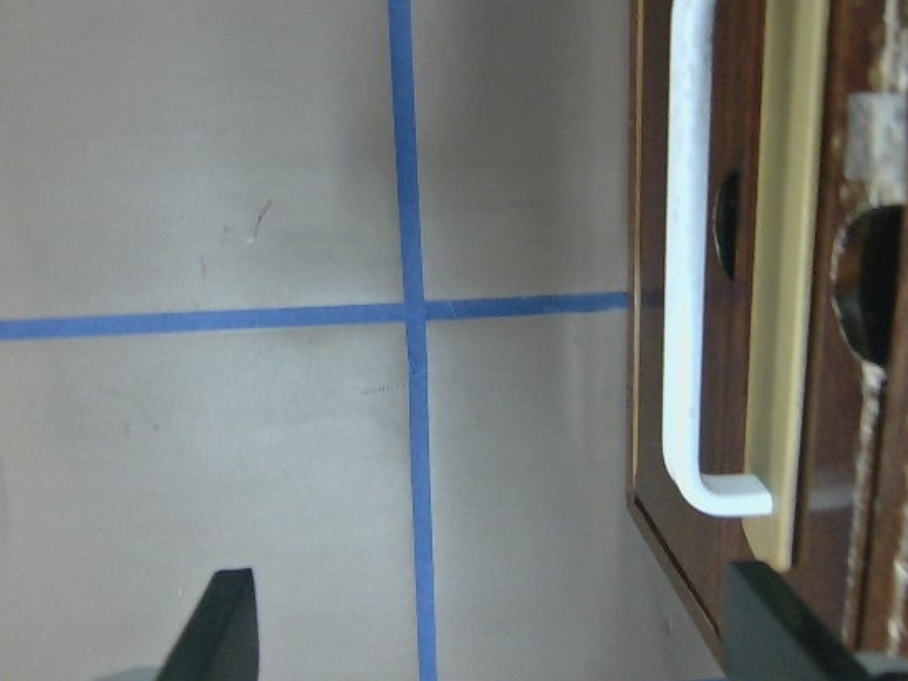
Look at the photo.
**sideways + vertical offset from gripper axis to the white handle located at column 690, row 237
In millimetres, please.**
The alignment correction needed for the white handle located at column 690, row 237 in the gripper frame is 63 millimetres to the right and 70 millimetres up.

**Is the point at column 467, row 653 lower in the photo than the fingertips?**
Yes.

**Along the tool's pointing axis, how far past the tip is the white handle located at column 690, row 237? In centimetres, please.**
Looks like 6.9 centimetres.

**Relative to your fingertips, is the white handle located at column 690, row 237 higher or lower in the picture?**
The white handle located at column 690, row 237 is higher in the picture.

